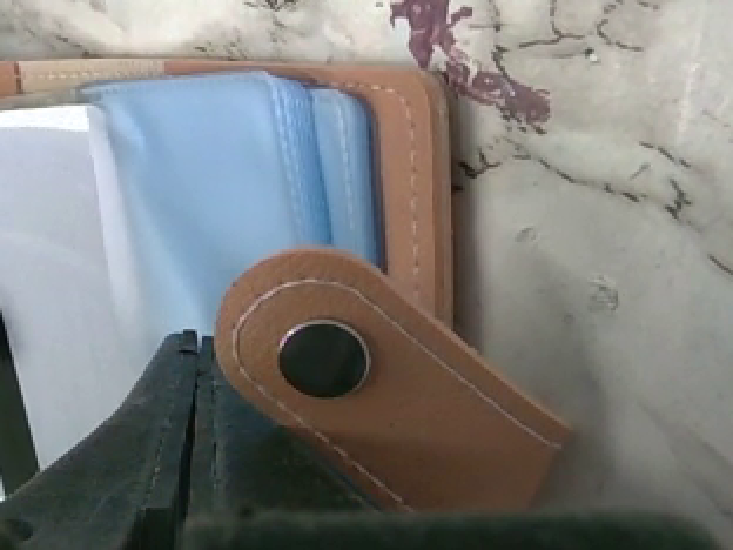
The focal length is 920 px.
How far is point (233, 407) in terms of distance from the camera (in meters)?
0.108

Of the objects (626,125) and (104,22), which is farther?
(104,22)

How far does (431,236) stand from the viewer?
0.114m

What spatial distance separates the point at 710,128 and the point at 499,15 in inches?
1.04

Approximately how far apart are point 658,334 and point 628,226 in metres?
0.012

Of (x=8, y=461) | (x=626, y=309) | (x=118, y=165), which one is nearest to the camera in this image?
(x=626, y=309)

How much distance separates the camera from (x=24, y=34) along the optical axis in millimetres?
187

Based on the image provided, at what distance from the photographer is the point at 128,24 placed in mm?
157

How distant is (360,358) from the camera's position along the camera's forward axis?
3.82 inches

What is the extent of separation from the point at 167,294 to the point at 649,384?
0.269 ft

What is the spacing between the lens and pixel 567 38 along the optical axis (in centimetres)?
9.9

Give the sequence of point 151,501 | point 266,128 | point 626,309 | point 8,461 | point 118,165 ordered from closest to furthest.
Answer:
point 151,501, point 626,309, point 266,128, point 118,165, point 8,461

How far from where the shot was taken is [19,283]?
0.171m

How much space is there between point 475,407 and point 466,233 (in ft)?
0.078

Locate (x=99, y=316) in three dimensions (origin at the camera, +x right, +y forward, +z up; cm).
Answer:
(-4.9, 16.5, -0.8)

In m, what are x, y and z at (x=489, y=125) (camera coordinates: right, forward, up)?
(0.014, 0.109, 0.017)

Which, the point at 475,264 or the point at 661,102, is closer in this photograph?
the point at 661,102

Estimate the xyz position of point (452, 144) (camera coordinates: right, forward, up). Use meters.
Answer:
(0.010, 0.114, 0.016)

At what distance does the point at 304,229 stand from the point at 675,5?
0.055m

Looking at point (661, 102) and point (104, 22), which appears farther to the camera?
point (104, 22)

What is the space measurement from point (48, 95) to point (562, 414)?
0.107m

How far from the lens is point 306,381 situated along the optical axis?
9.7 cm

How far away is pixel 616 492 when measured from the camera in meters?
0.111
